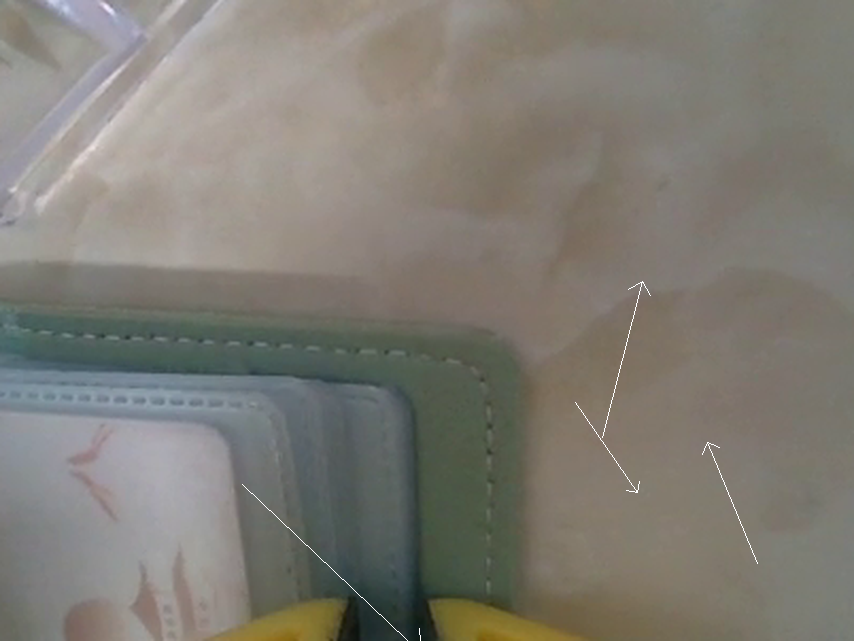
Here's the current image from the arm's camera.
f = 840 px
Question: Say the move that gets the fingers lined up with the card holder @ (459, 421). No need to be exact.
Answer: right by 0 inches, up by 1 inch

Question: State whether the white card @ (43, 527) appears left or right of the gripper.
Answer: left

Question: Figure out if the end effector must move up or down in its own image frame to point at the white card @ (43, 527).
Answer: up

